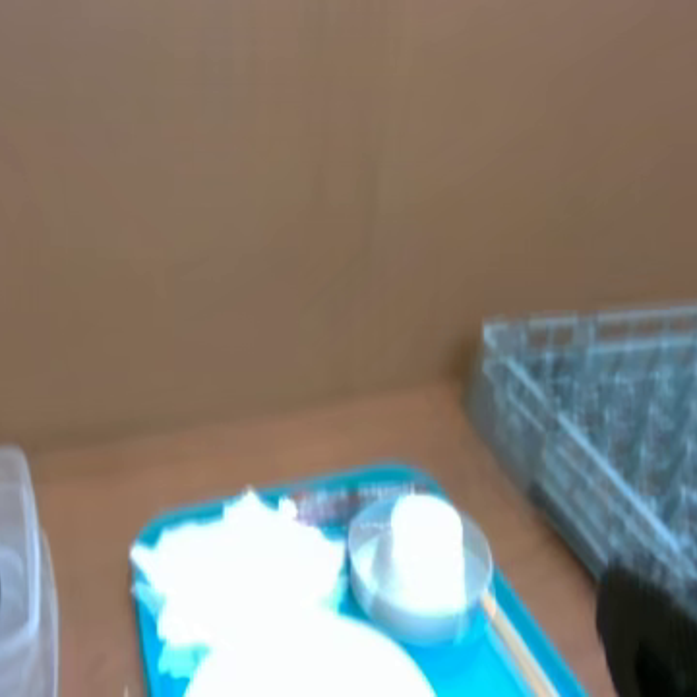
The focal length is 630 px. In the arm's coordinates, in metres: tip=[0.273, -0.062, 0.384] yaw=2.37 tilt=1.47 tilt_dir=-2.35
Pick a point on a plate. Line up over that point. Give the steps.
Plate: pixel (322, 657)
Where the gripper would land: below the picture
Gap right in the picture ~ 0.045 m
Gap up in the picture ~ 0.221 m
Picture right, in the arm's axes = (cos(yaw), sin(yaw)) = (cos(2.37), sin(2.37)) = (-0.717, 0.697)
Picture up, in the arm's axes = (-sin(yaw), cos(yaw)) = (-0.697, -0.717)
Move = gap right * picture right + gap up * picture up = 0.045 * (-0.717, 0.697) + 0.221 * (-0.697, -0.717) = (-0.186, -0.127) m
Goal = tip + move = (0.273, -0.062) + (-0.186, -0.127) = (0.087, -0.189) m
Length of the move = sqrt((-0.186)**2 + (-0.127)**2) = 0.225 m
Lined up before the move (within 0.02 m)? 0.225 >= 0.02, so no
